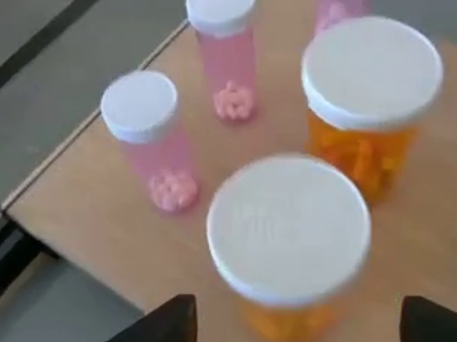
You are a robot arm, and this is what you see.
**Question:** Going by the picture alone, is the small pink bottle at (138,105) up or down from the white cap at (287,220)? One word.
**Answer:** Up

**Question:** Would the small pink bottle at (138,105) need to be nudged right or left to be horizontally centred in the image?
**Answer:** Right

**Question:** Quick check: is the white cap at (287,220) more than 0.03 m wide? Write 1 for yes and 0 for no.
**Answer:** 1

